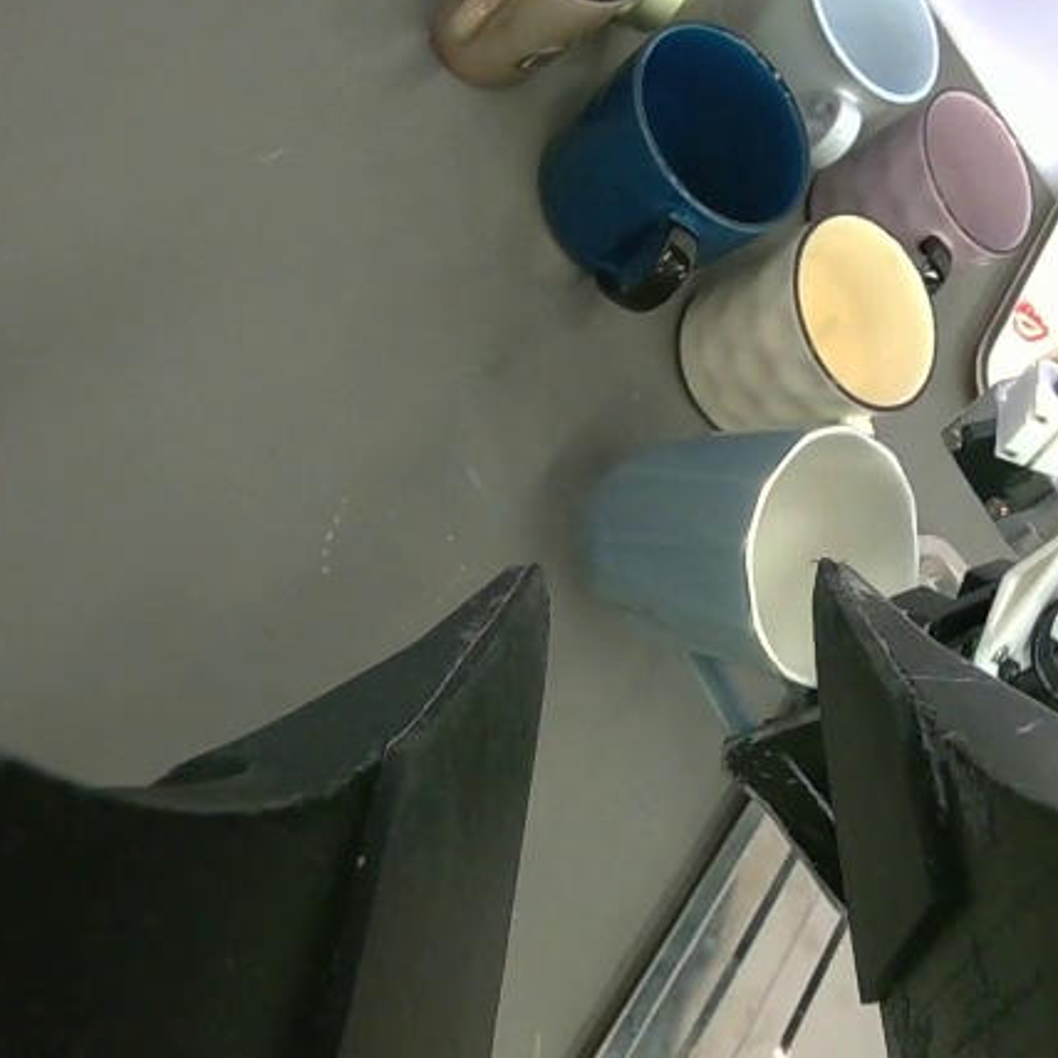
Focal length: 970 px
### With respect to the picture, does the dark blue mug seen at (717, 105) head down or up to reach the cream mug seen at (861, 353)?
down

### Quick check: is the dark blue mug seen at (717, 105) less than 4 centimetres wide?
no

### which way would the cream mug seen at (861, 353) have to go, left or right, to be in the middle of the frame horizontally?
left

